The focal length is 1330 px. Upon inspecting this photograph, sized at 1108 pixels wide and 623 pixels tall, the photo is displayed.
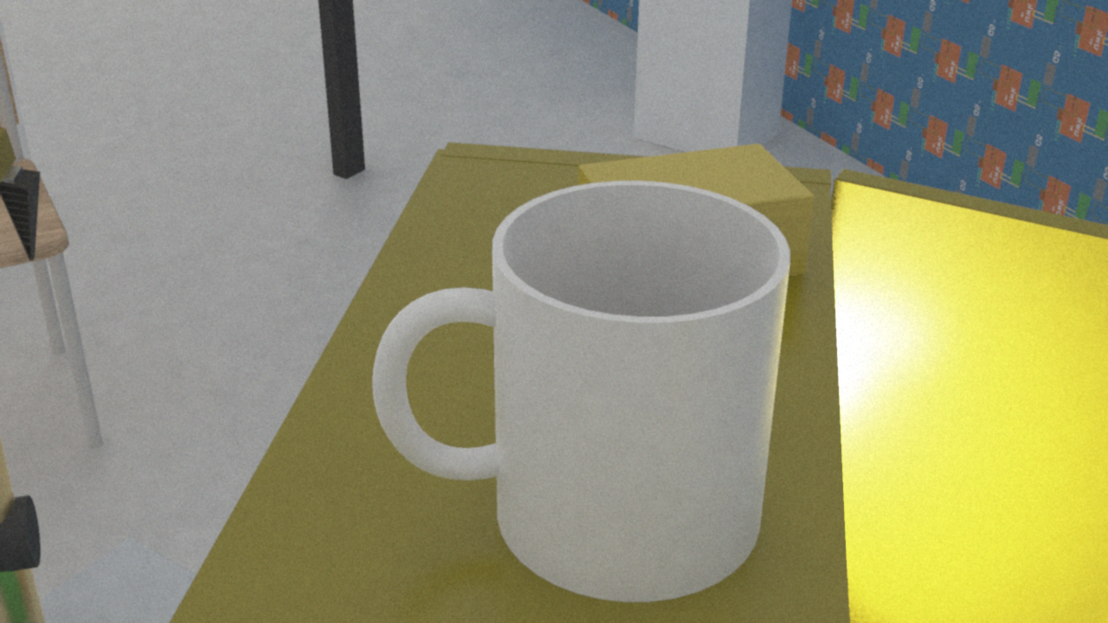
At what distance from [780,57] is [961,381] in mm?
3241

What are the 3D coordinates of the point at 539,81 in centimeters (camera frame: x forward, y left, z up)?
(430.1, 4.6, 74.5)

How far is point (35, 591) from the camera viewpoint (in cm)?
114.8

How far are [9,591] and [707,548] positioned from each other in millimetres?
900

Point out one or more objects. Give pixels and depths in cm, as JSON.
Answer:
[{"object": "mug", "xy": [617, 399], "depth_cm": 36.0}]

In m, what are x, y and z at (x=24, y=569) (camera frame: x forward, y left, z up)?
(1.127, 0.449, -0.219)

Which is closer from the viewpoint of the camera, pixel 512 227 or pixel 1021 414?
pixel 512 227

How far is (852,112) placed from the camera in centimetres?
376.8

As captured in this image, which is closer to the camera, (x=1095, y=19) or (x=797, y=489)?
(x=797, y=489)

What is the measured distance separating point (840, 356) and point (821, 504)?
0.269m

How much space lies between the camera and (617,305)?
44.0 centimetres

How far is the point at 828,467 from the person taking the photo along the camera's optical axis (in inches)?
17.88

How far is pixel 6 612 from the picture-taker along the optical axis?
1.128 m

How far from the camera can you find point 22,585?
1.127 m

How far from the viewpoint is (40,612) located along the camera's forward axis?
3.805 ft

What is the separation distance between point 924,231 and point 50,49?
173.24 inches

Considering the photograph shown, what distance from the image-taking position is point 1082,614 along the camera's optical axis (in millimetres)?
699

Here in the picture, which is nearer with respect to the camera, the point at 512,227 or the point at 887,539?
the point at 512,227
